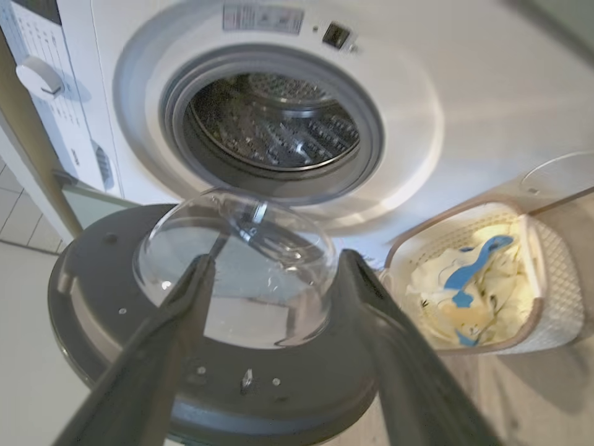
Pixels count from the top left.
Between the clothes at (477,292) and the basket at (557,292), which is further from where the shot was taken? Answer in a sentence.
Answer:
It would be the clothes.
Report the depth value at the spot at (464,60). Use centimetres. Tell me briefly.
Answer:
29.0 centimetres from the camera.
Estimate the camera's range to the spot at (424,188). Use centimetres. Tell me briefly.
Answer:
Maybe 48.2 centimetres.
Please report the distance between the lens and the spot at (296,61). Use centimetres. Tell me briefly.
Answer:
Depth: 33.1 centimetres.
